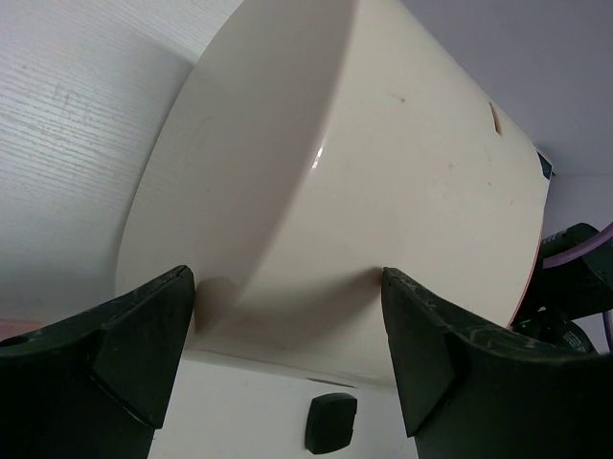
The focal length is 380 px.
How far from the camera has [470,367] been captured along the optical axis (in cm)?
7.1

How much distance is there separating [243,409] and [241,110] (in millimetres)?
342

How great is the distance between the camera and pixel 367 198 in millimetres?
134

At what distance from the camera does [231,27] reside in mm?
240

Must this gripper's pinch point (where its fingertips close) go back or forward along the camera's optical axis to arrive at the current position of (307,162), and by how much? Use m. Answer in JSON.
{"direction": "back", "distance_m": 0.029}

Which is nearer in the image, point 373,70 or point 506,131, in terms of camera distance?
point 373,70

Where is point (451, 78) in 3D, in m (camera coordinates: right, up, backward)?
(0.068, 0.069, -0.166)

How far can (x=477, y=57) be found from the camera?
0.538 metres

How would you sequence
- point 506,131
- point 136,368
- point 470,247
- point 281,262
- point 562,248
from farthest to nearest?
point 562,248
point 506,131
point 470,247
point 281,262
point 136,368

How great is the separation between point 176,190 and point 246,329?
10.7 centimetres

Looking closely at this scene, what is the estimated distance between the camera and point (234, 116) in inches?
7.09

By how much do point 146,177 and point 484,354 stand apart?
0.910ft

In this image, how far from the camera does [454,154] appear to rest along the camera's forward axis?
0.161 meters

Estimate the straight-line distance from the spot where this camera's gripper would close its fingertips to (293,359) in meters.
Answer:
0.037

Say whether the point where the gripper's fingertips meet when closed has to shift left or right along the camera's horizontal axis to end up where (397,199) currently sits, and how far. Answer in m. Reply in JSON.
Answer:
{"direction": "right", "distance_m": 0.043}

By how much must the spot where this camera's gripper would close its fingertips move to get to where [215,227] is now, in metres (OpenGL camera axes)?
(-0.029, 0.019, -0.005)

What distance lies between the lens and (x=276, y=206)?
12.5 centimetres

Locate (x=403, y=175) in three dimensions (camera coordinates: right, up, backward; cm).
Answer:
(4.0, 2.2, -14.3)

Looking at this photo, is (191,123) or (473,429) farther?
(191,123)

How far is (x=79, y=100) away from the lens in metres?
0.291

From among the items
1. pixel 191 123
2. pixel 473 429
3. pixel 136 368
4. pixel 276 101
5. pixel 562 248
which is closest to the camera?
pixel 473 429

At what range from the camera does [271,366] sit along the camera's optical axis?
0.541ft

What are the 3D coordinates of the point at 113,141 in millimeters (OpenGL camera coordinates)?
(-153, 76, -308)

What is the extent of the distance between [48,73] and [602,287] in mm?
462

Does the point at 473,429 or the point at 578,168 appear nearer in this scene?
the point at 473,429

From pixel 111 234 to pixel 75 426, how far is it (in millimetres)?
269

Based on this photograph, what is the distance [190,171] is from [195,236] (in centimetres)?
5.3
